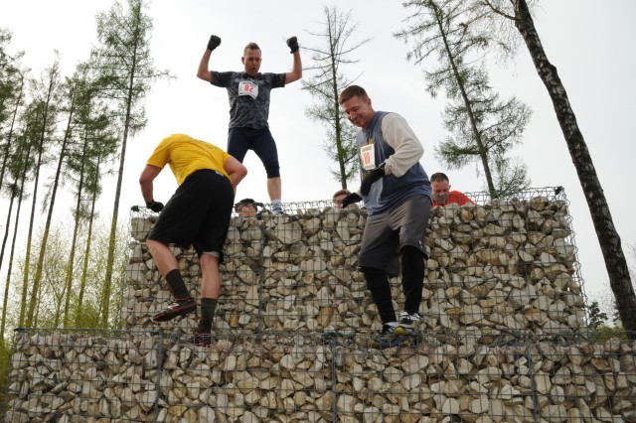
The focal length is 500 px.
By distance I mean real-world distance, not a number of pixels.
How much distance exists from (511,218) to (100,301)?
31.1 ft

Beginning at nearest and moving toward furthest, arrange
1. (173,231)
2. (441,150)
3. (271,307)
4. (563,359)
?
(563,359)
(173,231)
(271,307)
(441,150)

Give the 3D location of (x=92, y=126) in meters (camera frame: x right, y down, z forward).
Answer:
(-5.79, -2.18, 12.83)

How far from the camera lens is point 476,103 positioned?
36.4ft

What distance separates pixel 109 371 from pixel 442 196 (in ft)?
9.59

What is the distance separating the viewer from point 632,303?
14.7ft

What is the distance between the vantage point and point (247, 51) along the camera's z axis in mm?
4668

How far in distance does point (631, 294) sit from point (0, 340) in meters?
12.8

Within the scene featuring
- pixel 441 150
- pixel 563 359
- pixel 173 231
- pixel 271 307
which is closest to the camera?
pixel 563 359

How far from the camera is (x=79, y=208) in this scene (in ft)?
45.1

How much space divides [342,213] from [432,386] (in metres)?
1.71

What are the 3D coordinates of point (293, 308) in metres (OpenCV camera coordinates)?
(-0.19, 0.76, 3.91)

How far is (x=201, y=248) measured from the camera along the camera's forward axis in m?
3.51

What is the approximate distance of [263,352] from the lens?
3035 mm

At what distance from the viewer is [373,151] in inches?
136

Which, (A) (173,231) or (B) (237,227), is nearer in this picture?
(A) (173,231)

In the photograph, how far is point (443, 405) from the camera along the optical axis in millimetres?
2777

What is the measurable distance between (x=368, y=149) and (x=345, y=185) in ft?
23.5

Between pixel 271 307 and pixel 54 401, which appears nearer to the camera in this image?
pixel 54 401

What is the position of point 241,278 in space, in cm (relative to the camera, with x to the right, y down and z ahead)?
(-62, 55, 406)

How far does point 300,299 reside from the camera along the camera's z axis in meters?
3.94

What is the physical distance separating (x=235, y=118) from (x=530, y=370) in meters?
3.20

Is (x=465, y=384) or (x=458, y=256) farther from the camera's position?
(x=458, y=256)
